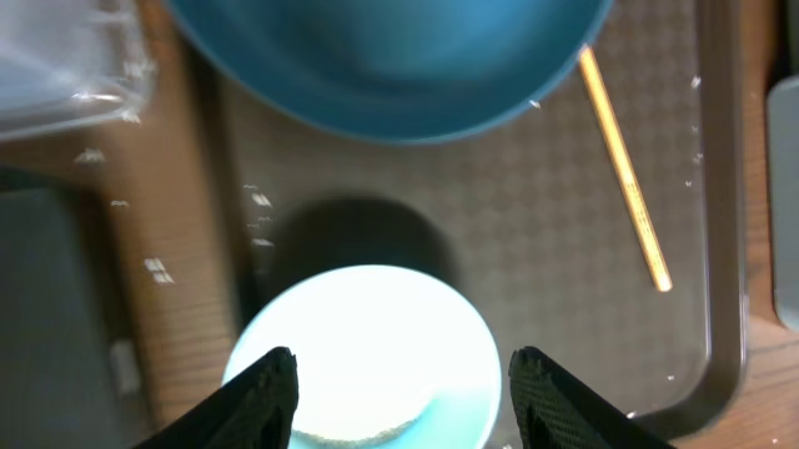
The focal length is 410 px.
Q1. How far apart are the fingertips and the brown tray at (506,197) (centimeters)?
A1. 15.6

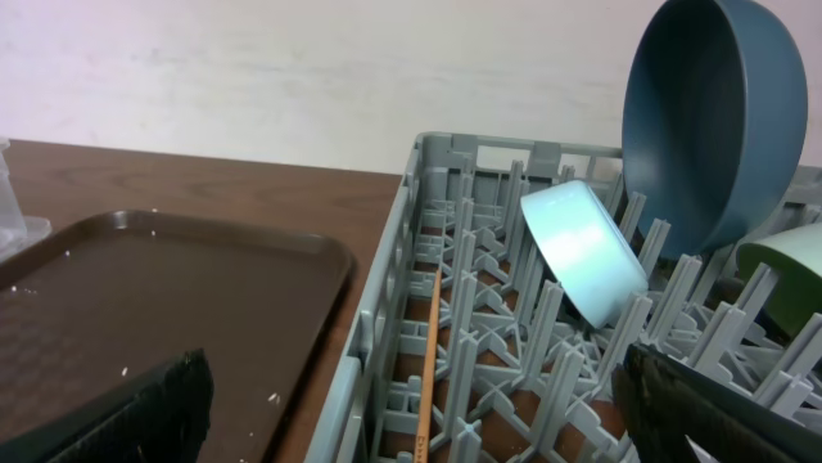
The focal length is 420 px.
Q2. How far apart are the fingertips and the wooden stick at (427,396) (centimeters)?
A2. 18.8

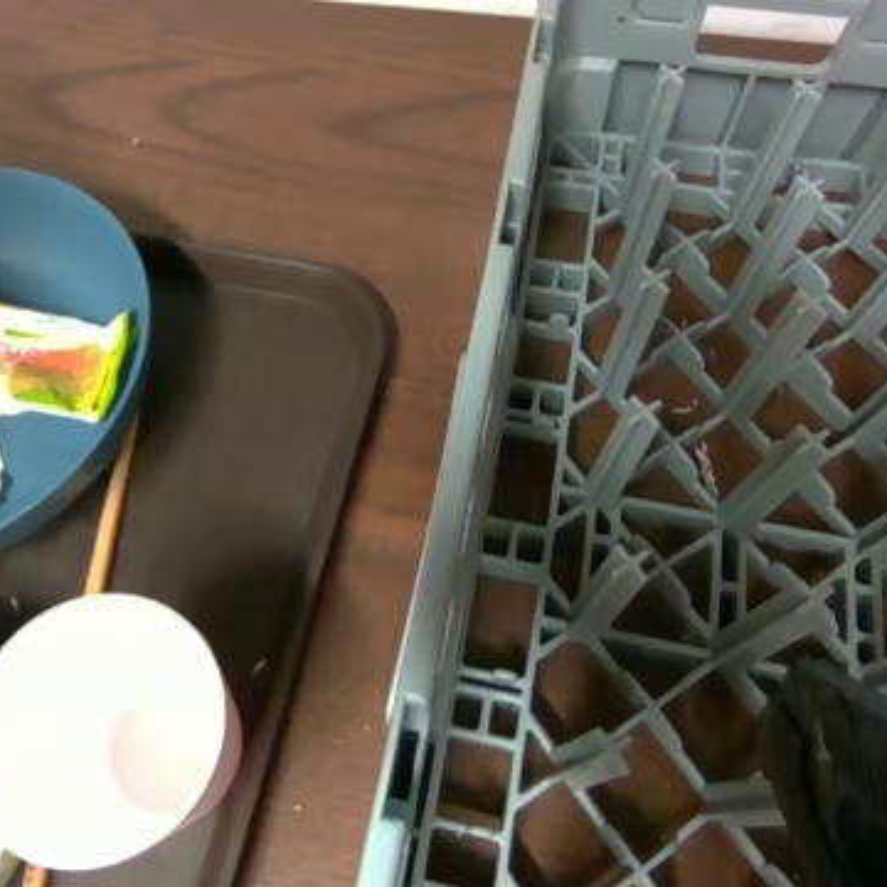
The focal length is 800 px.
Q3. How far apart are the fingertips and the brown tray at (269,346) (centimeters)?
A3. 30.8

